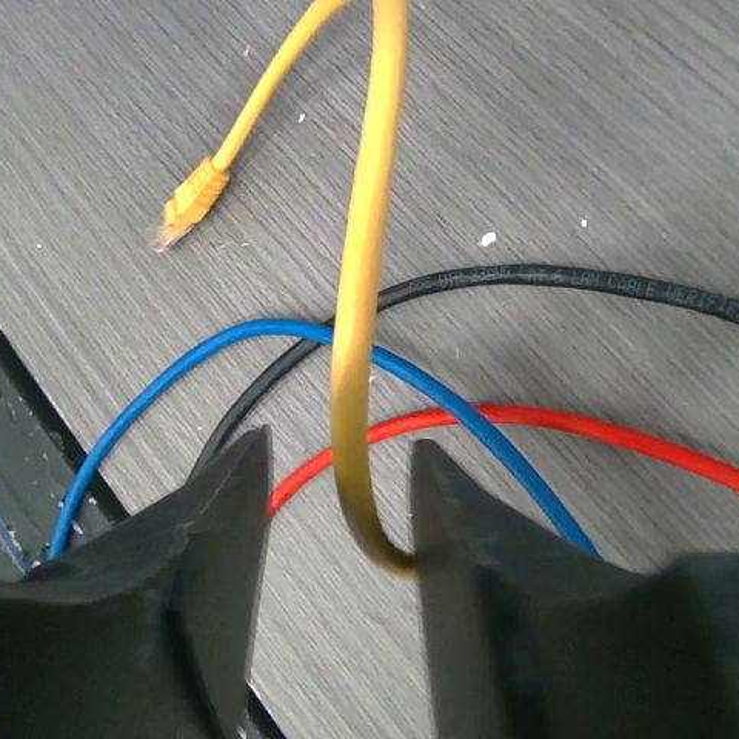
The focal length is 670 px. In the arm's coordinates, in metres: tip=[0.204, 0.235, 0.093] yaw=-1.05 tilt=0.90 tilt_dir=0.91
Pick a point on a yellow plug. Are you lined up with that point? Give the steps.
Yellow plug: pixel (196, 196)
Going straight down, the gripper lands at: (444, 407)
Error right in the picture ≈ -0.094 m
Error up in the picture ≈ 0.076 m
Picture right, in the arm's axes = (cos(yaw), sin(yaw)) = (cos(-1.05), sin(-1.05)) = (0.498, -0.867)
Picture up, in the arm's axes = (-sin(yaw), cos(yaw)) = (0.867, 0.498)
Move = error right × picture right + error up × picture up = -0.094 × (0.498, -0.867) + 0.076 × (0.867, 0.498) = (0.019, 0.119) m
Target = tip + move = (0.204, 0.235) + (0.019, 0.119) = (0.223, 0.354) m
Length of the move = √(0.019² + 0.119²) = 0.121 m
Lined up (within 0.02 m)? 0.121 ≥ 0.02, so no
